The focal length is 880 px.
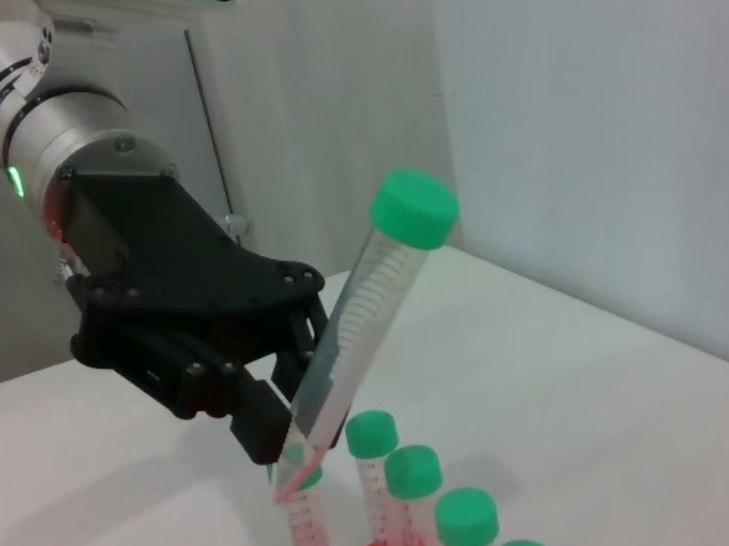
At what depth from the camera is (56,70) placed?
1.223ft

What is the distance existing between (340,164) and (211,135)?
680 millimetres

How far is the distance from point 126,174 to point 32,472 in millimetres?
341

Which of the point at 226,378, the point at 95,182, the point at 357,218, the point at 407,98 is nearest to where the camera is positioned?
the point at 226,378

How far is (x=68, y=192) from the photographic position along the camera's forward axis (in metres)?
0.34

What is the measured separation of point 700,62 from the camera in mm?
561

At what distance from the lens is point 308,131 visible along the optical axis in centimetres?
154.3

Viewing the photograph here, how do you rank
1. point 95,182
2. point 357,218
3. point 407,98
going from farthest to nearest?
point 357,218 → point 407,98 → point 95,182

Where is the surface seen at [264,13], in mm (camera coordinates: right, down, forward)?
(-176, -455, 1563)

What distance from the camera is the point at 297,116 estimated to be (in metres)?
1.57

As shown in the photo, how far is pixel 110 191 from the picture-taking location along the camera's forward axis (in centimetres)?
33.7

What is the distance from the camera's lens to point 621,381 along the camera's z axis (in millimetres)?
611

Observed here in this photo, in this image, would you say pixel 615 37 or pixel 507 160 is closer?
pixel 615 37

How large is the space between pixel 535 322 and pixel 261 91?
1101 mm

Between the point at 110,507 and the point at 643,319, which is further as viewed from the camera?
the point at 643,319

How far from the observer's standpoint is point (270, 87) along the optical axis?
1.64 meters

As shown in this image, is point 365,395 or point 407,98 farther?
point 407,98

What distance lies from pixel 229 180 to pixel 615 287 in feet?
4.87

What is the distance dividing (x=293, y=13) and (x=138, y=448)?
0.99 meters

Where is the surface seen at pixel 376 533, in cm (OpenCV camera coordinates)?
(0.5, 11.0, 37.5)

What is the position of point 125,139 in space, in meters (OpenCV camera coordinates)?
(-0.093, -0.052, 0.350)

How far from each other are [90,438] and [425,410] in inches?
9.51

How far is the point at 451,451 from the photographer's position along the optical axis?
560 millimetres
